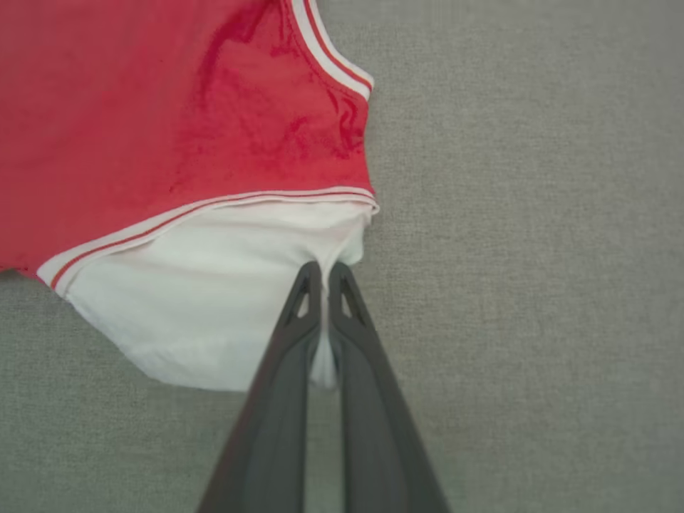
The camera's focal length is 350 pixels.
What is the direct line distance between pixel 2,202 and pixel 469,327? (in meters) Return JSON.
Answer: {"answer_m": 0.262}
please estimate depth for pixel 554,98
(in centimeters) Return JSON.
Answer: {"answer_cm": 21.6}
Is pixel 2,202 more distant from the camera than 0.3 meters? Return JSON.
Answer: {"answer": false}
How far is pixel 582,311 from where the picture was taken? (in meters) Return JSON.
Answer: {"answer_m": 0.184}
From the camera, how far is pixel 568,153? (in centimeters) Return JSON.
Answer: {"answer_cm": 20.6}
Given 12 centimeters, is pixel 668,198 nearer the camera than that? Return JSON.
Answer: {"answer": false}
